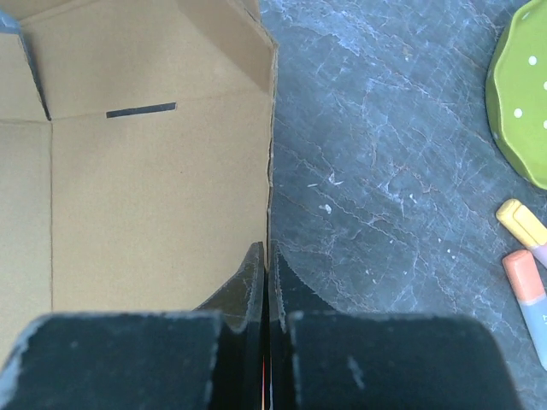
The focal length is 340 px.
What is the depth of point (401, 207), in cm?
28.5
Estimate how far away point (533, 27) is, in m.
0.28
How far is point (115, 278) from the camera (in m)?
0.22
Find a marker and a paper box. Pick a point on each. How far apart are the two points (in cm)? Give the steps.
Marker: at (517, 218), depth ≈ 28.3 cm
Paper box: at (133, 208), depth ≈ 21.0 cm
Gap in the image plane ≈ 29.7 cm
Depth gap = 28.3 - 21.0 = 7.3 cm
Straight-line distance = √(gap in the image plane² + depth gap²) = √(29.7² + 7.3²) = 30.6 cm
